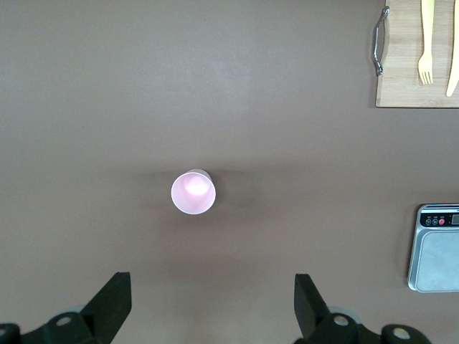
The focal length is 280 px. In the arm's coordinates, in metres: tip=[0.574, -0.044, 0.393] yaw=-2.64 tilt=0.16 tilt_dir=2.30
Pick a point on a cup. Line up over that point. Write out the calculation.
Cup: pixel (192, 192)
Where the gripper would land: (218, 157)
Error right in the picture ~ -0.054 m
Error up in the picture ~ -0.067 m
Picture right, in the arm's axes = (cos(yaw), sin(yaw)) = (cos(-2.64), sin(-2.64)) = (-0.877, -0.481)
Picture up, in the arm's axes = (-sin(yaw), cos(yaw)) = (0.481, -0.877)
Move = error right * picture right + error up * picture up = -0.054 * (-0.877, -0.481) + (-0.067) * (0.481, -0.877) = (0.015, 0.085) m
Target = tip + move = (0.574, -0.044) + (0.015, 0.085) = (0.589, 0.041) m
Distance to move = sqrt(0.015**2 + 0.085**2) = 0.086 m
Lined up before the move (within 0.02 m)? 0.086 >= 0.02, so no
